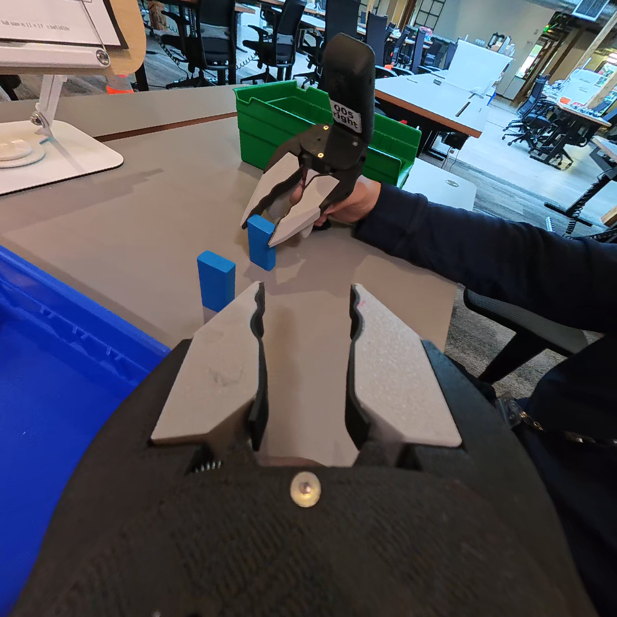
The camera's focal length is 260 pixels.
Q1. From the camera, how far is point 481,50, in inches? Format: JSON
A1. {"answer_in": 97.5}

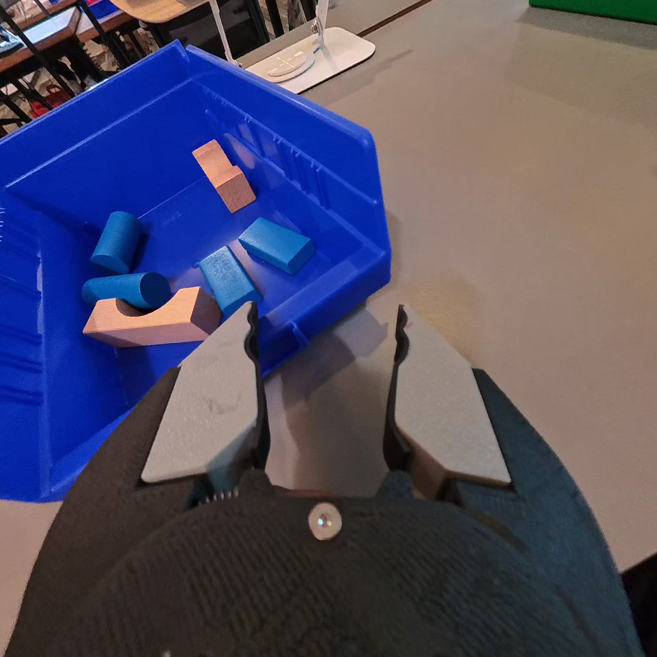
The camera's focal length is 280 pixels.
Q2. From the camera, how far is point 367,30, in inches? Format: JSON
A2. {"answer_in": 16.5}

